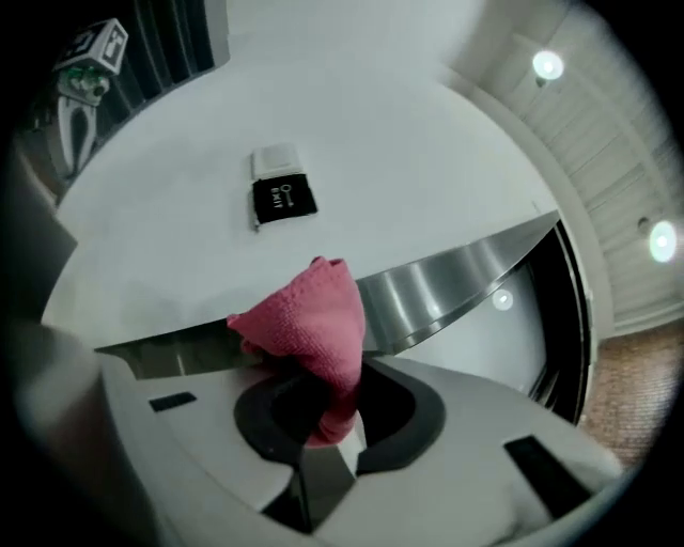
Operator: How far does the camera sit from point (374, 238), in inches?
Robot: approximately 9.3 in
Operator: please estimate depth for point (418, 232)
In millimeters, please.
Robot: approximately 255 mm
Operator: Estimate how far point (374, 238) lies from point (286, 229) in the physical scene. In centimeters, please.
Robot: approximately 12.7 cm
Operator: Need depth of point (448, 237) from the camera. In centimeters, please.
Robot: approximately 26.8 cm
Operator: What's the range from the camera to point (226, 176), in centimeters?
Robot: approximately 22.1 cm
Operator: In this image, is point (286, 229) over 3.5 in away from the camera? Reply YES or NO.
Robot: YES
